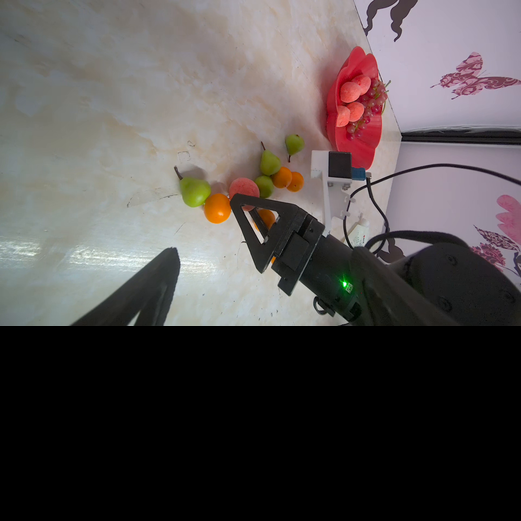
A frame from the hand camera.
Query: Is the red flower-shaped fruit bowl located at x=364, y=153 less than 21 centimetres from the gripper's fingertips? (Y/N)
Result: N
